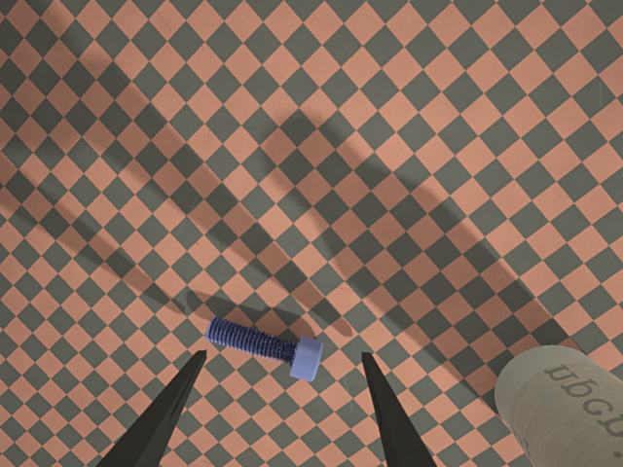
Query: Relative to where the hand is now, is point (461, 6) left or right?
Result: Right
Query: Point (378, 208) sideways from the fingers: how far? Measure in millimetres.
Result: 43 millimetres to the right
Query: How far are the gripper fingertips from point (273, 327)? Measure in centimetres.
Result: 1.6 centimetres
